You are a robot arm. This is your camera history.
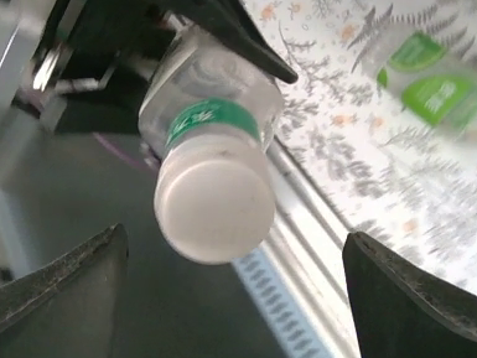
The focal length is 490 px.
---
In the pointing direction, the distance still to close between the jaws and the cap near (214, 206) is 13 millimetres.
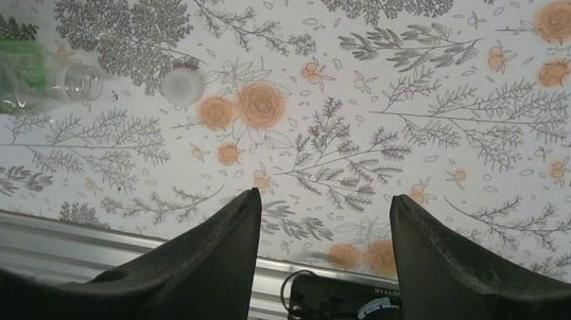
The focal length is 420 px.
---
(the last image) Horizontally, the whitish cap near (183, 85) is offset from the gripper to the left.
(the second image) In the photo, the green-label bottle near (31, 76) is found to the left of the gripper.
